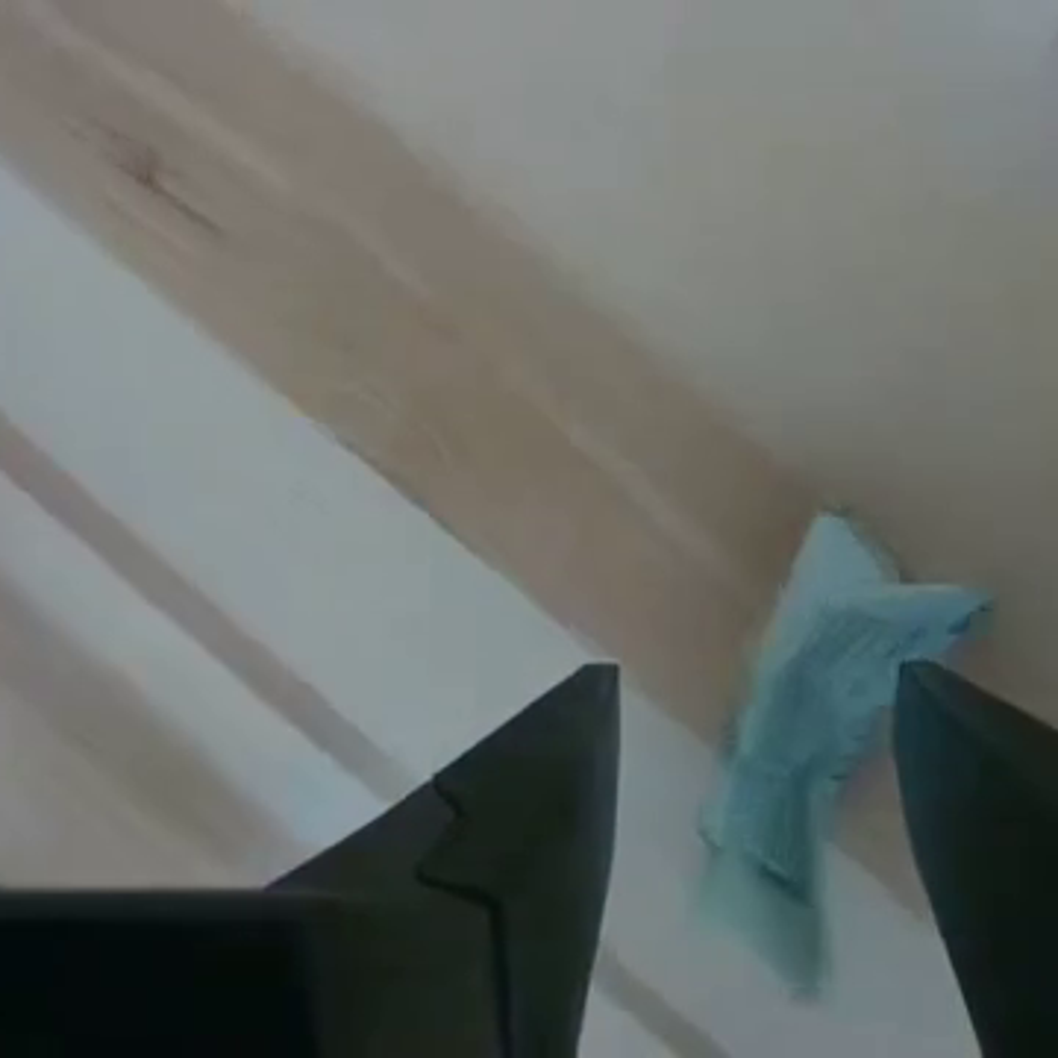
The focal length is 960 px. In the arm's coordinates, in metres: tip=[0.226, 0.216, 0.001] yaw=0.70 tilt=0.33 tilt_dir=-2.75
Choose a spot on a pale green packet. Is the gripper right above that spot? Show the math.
Pale green packet: pixel (818, 733)
Going straight down, the gripper lands at: (761, 690)
Offset right in the image ≈ 0.007 m
Offset up in the image ≈ -0.006 m
Image right, in the arm's axes = (cos(yaw), sin(yaw)) = (cos(0.70), sin(0.70)) = (0.765, 0.644)
Image up, in the arm's axes = (-sin(yaw), cos(yaw)) = (-0.644, 0.765)
Move = offset right × image right + offset up × image up = 0.007 × (0.765, 0.644) + (-0.006) × (-0.644, 0.765) = (0.009, 0.000) m
New position = tip + move = (0.226, 0.216) + (0.009, 0.000) = (0.235, 0.216) m
Distance to move = √(0.009² + 0.000²) = 0.009 m
Lined up (within 0.02 m)? 0.009 < 0.02, so yes
